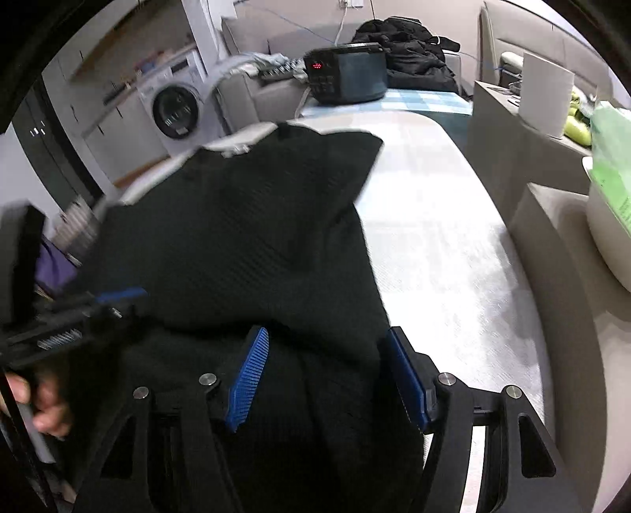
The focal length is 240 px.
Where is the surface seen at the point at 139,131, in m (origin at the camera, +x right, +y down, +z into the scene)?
(-1.989, -1.515, 1.691)

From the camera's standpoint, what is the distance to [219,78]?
3.628ft

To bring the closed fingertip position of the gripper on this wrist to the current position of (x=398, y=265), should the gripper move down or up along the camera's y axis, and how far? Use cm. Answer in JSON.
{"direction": "up", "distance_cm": 4.1}

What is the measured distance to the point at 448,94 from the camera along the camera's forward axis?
76.8 centimetres

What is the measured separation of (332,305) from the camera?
15.6 centimetres

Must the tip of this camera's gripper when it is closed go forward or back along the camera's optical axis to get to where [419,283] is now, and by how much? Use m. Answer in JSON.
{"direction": "forward", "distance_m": 0.035}

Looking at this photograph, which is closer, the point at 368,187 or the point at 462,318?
the point at 462,318

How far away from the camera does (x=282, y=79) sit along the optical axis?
1.26 metres

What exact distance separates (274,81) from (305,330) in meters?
1.81

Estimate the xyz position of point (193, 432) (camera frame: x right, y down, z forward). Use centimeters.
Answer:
(-3.7, 4.5, 5.0)

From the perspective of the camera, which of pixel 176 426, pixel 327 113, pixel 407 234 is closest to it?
pixel 176 426

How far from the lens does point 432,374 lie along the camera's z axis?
0.255 feet

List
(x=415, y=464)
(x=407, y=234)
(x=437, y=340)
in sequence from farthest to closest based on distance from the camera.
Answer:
(x=407, y=234) > (x=437, y=340) > (x=415, y=464)

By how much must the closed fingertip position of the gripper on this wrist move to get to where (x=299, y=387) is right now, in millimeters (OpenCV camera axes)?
(-15, 31, 1)

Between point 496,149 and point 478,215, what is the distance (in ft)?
1.12

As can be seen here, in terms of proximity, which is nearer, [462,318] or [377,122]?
[462,318]

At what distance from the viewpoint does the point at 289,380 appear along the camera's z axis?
5.29 inches

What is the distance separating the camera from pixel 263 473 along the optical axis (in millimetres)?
99

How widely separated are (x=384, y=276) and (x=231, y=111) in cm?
175.1

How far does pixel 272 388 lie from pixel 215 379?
0.07 metres

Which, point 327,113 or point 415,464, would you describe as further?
point 327,113

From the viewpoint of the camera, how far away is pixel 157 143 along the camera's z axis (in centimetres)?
186.5

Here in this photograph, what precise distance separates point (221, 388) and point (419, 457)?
0.346ft

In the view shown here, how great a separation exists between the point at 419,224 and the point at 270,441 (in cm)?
19.7

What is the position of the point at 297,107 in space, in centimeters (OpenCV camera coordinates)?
(-17.0, -104.9, 128.6)

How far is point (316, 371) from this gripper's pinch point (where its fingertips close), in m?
0.02

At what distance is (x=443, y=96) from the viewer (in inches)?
29.20
